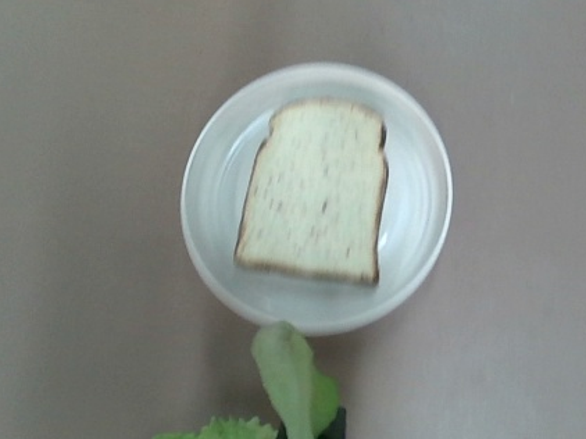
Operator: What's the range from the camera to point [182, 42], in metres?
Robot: Roughly 0.471 m from the viewpoint.
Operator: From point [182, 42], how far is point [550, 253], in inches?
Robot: 13.5 in or so.
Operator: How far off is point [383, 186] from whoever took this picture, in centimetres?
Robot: Its depth is about 39.7 cm.
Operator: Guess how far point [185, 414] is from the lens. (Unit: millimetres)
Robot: It's 403 mm away.
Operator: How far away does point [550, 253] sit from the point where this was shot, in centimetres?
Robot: Around 37.7 cm.
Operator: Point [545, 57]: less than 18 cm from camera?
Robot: no
